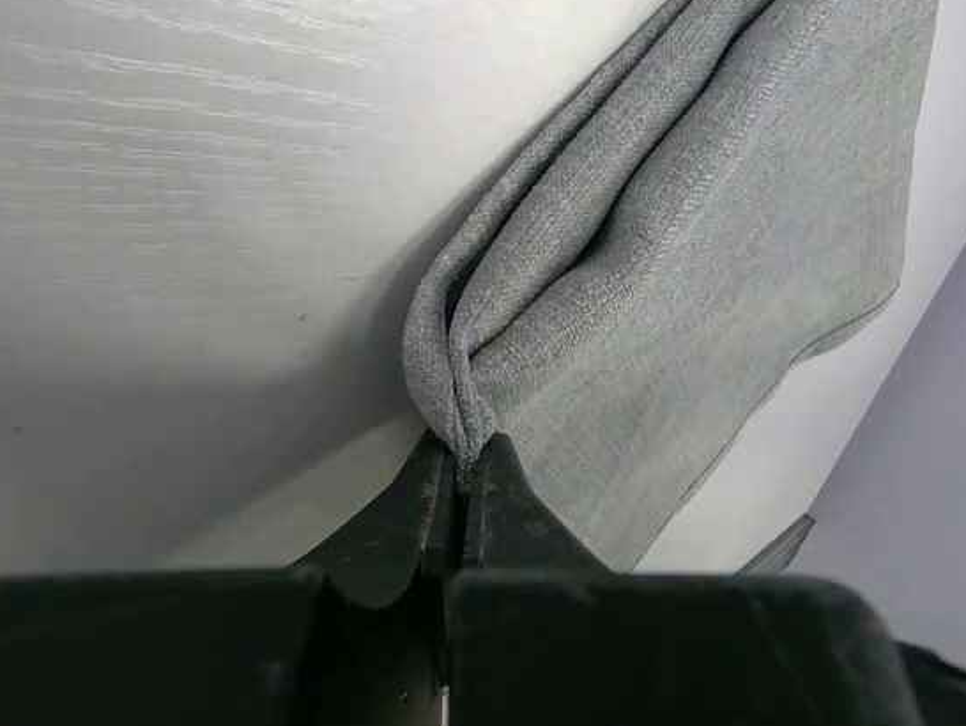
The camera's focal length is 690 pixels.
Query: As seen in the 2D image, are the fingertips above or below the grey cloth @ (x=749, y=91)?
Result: Below
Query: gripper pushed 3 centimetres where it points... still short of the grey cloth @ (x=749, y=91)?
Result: Yep
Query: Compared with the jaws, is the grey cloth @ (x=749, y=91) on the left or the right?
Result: Right
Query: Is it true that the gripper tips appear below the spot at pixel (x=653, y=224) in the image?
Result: Yep
